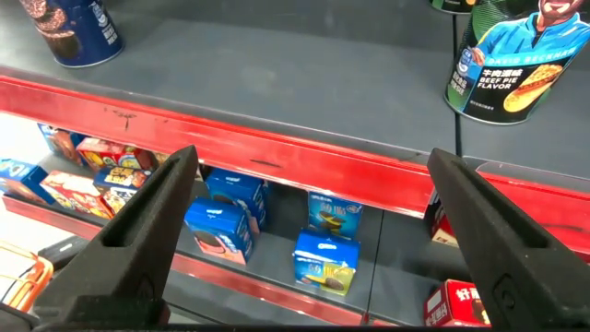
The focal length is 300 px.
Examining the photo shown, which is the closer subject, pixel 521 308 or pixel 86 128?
pixel 521 308

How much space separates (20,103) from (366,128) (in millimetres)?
346

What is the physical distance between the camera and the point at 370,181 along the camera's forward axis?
22.6cm

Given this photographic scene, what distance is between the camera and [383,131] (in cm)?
22.4

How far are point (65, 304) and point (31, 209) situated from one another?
865 mm

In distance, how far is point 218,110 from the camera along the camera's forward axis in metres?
0.25

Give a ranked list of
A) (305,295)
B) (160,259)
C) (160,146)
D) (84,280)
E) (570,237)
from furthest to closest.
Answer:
(305,295) > (160,146) > (570,237) > (160,259) > (84,280)

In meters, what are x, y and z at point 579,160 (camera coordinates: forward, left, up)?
(0.196, -0.188, 0.004)

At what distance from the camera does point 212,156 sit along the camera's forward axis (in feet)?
0.86

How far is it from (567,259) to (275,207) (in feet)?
1.96

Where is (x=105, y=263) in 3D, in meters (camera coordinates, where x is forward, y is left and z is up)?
(0.070, 0.044, -0.023)

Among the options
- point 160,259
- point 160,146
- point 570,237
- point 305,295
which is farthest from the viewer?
point 305,295

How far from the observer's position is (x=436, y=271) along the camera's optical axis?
564mm

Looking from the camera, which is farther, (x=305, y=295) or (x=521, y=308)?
(x=305, y=295)

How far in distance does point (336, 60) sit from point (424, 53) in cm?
8.6

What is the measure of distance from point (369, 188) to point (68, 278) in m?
0.20

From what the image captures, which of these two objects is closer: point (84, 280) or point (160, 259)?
point (84, 280)

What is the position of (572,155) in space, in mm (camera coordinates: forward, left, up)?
(199, -186, 7)

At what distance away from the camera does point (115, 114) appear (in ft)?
0.89

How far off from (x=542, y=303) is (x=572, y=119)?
0.23 metres

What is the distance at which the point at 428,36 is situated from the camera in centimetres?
31.0

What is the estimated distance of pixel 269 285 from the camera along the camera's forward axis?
56.6 centimetres

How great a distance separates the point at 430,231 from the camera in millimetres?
613
